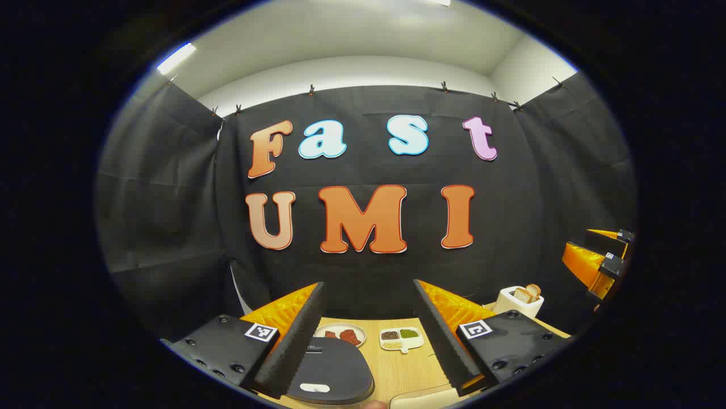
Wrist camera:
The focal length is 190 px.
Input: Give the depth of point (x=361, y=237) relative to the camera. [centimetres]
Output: Around 74.0 cm.
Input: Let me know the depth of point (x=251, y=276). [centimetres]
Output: Around 89.1 cm.
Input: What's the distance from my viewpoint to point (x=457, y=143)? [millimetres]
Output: Around 735 mm.
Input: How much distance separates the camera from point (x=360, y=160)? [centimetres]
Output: Around 78.3 cm.
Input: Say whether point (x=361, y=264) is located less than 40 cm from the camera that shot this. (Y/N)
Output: N.
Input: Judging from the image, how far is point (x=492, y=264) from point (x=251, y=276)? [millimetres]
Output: Around 1306 mm.
